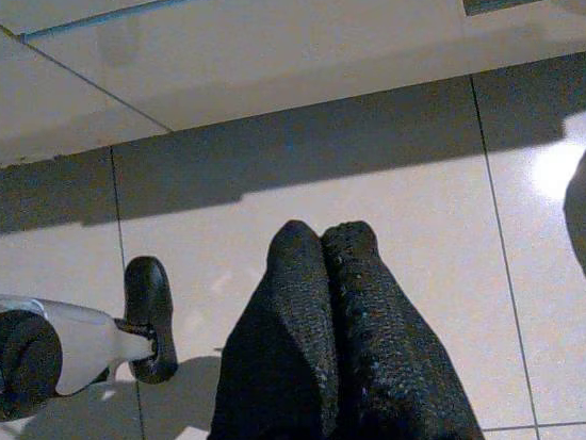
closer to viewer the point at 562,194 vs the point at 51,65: point at 51,65
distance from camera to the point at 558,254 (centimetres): 58.6
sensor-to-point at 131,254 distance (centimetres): 66.6
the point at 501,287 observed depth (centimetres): 59.4
